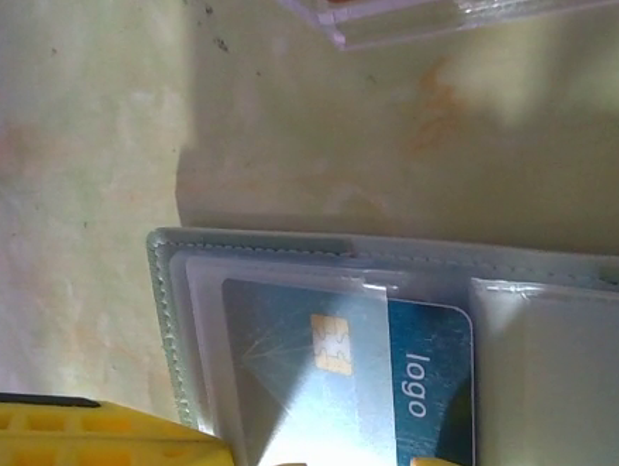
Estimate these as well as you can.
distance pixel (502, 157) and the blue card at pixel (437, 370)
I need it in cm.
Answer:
about 3.5 centimetres
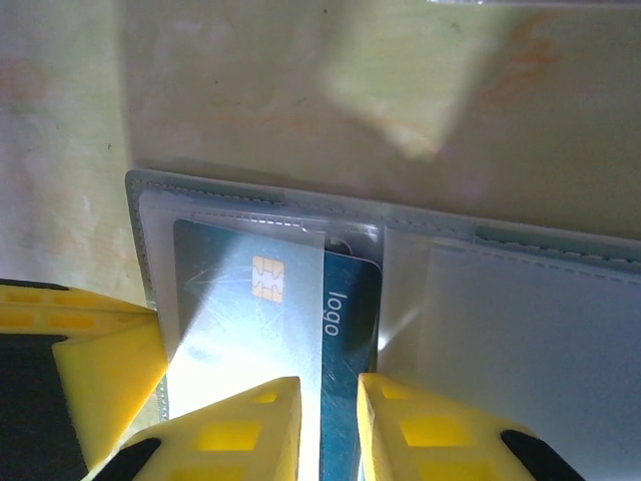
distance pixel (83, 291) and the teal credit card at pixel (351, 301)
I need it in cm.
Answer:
about 9.2 centimetres
